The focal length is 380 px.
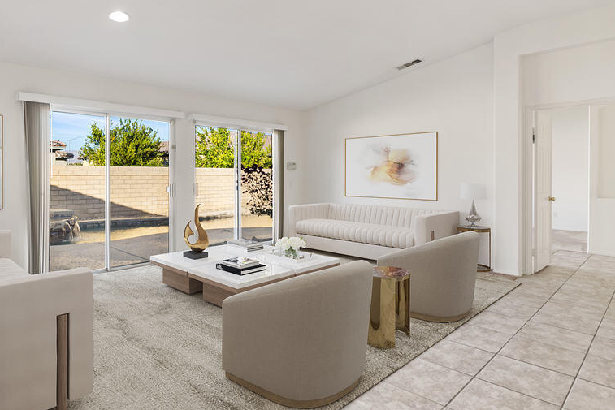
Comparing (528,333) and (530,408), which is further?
(528,333)

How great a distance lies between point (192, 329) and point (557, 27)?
204 inches

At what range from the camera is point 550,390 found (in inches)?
97.4

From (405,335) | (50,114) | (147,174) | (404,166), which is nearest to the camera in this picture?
(405,335)

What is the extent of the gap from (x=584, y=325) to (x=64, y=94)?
5.86 metres

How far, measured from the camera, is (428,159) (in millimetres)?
6128

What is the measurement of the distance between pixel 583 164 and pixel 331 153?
566 cm

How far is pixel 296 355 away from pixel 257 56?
12.6 feet

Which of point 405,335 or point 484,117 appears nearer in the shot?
point 405,335

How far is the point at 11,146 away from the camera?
4.01 meters

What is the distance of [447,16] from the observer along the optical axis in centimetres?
433

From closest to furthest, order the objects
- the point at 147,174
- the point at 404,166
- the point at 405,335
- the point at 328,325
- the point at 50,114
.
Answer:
the point at 328,325 → the point at 405,335 → the point at 50,114 → the point at 147,174 → the point at 404,166

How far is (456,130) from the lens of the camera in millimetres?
5797

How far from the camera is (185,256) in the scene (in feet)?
13.9

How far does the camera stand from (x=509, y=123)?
5.08 m

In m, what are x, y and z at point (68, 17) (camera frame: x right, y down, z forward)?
(-2.21, -1.73, 3.27)

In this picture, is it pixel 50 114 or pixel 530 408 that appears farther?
pixel 50 114

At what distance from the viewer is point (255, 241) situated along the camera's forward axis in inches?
194

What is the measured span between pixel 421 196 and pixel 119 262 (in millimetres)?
4597

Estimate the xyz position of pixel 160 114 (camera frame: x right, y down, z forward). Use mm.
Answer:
(-2110, -1304, 5252)

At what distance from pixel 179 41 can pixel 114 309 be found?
2.88 metres

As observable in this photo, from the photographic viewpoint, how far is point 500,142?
5.16m

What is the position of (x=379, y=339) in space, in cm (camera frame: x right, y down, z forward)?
(52, 99, 295)
